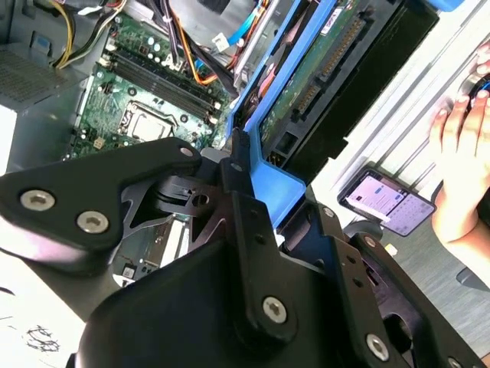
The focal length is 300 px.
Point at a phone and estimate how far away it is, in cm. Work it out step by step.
Location: (371, 195)
Edges: (376, 222), (397, 183)
Size in pixels = √((397 − 376)² + (222 − 183)²) = 44 px
Actual size ≈ 7.7 cm
Depth = focal length × actual size / size in pixels = 300 × 7.7 / 44 = 52.5 cm
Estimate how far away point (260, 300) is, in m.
0.06
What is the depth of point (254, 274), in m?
0.07
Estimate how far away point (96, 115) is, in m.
0.41
